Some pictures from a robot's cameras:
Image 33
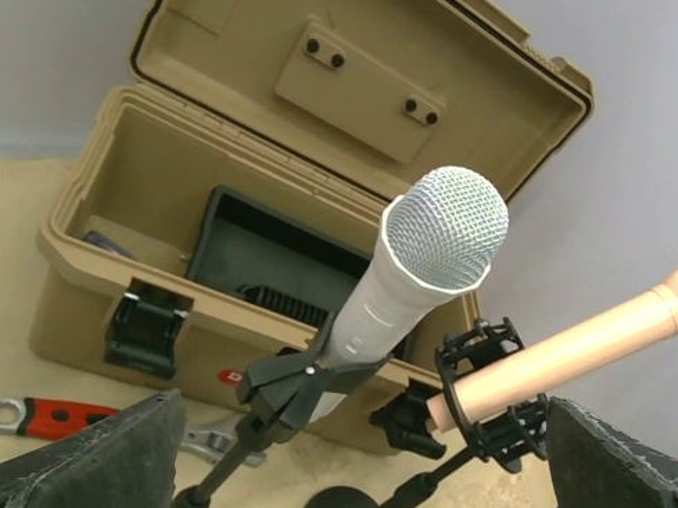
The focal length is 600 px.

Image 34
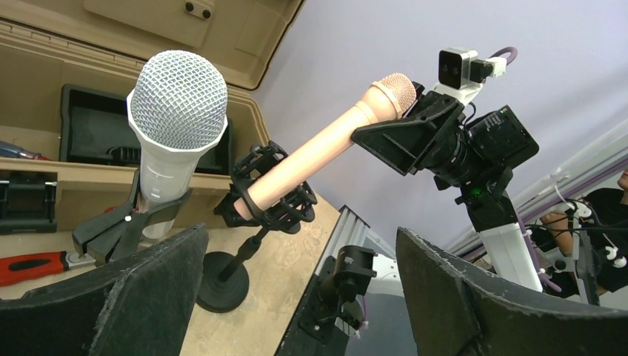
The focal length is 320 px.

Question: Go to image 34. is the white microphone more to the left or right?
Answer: left

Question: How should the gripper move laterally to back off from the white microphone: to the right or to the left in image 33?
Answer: left

